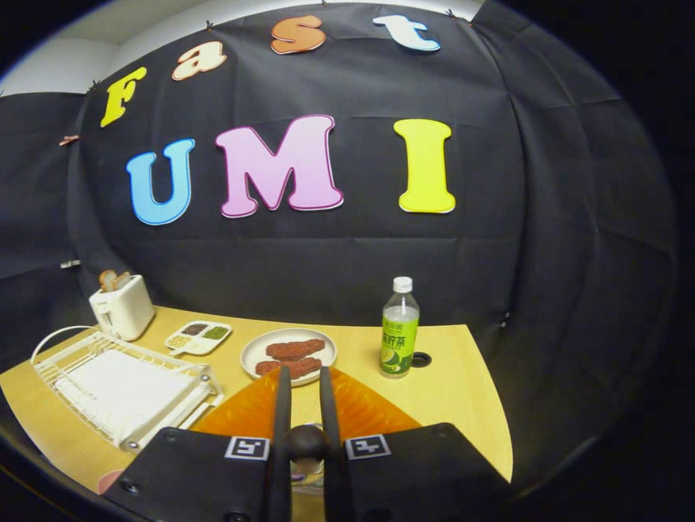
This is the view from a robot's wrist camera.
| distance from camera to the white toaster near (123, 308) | 19.1 in |
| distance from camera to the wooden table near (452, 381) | 15.8 in |
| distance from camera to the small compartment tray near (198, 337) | 21.9 in |
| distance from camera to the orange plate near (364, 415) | 3.5 in |
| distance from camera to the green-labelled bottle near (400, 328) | 15.6 in |
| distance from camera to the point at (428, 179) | 25.5 in |
